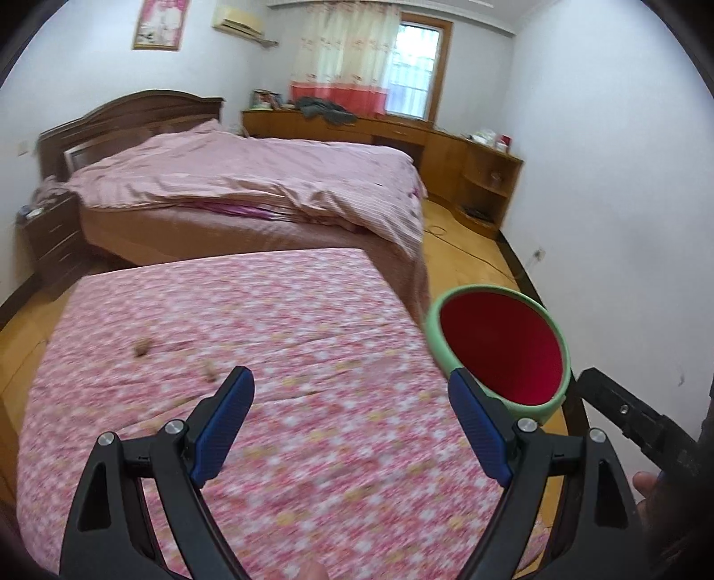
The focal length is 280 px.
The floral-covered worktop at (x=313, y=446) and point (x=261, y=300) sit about 21.6 centimetres from each other.
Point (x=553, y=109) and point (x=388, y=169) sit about 144.5 centimetres from each other.
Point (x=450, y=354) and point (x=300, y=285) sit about 23.4 centimetres from each other.
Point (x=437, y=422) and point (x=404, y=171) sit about 148.5 centimetres from each other.
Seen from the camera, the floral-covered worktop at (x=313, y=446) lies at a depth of 21.9 centimetres.
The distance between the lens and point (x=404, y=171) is 145.7 centimetres.
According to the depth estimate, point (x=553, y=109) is 123.3 centimetres from the camera.
